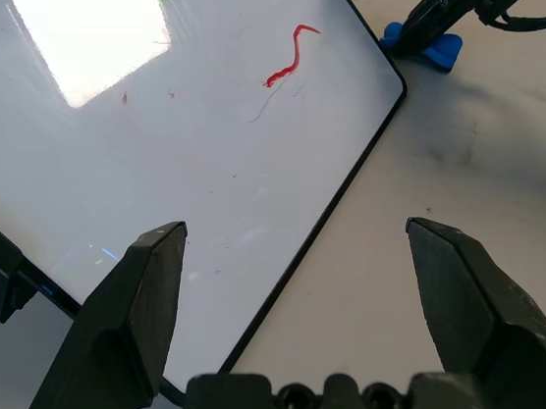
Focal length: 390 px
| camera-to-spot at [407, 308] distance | 21 cm |
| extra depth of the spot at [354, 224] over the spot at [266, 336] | 5 cm |
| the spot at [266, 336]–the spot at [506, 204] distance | 19 cm |
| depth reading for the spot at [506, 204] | 26 cm |
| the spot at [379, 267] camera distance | 22 cm |
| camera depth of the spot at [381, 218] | 25 cm |
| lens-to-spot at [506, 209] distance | 26 cm |
